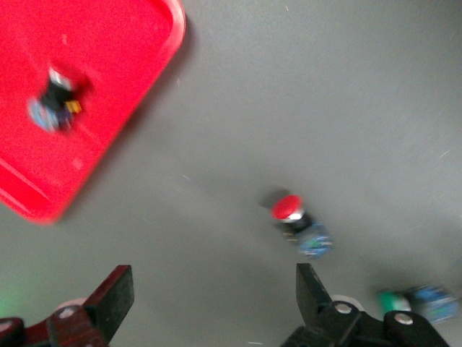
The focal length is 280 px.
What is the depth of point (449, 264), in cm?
36.7
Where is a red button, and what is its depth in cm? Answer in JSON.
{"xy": [289, 204], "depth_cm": 33.7}
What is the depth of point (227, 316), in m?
0.42
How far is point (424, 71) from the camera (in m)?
0.30
